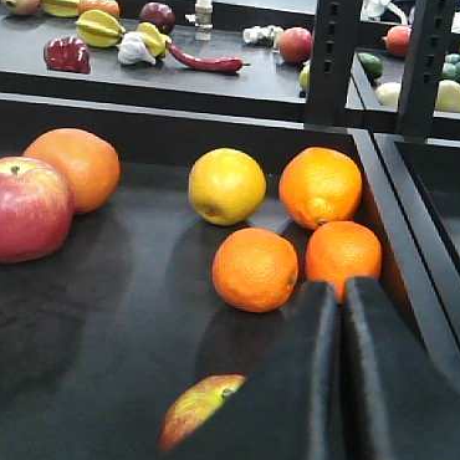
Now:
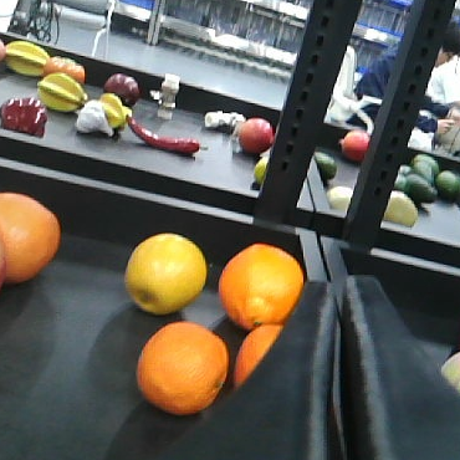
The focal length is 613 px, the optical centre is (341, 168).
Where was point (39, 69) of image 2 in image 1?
[74, 8]
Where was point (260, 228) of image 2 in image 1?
[312, 132]
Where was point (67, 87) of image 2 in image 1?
[104, 22]
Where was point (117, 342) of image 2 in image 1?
[191, 255]
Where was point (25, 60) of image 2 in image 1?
[59, 2]
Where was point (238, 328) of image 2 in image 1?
[303, 229]
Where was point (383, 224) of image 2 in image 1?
[436, 113]
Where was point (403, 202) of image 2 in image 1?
[455, 89]
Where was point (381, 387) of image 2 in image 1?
on the gripper
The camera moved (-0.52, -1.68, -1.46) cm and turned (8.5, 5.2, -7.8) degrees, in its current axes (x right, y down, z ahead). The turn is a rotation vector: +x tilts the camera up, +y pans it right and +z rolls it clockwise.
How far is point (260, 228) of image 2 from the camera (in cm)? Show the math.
Match in image 1: (312, 132)
Lens distortion: small
Without the rotation = (312, 132) rotated by (-8.5, -5.2, 7.8) degrees = (255, 216)
Shift in y = 216 - 228 = -12 px
Pixels from centre = 216 - 168 = 48 px
Depth = (focal length * move down - pixels from centre * move ahead) / shift = (613 * (-1.68) - 48 * (-1.46)) / (-12) = (-1029.84 - (-70.08)) / (-12) = -959.76 / (-12) = 80.0 cm
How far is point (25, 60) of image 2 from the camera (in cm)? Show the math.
Match in image 1: (59, 2)
Lens distortion: small
Without the rotation = (59, 2) rotated by (-8.5, -5.2, 7.8) degrees = (19, 51)
Shift in y = 51 - 60 = -9 px, too small to triangulate
Depth ≈ 139.4 cm
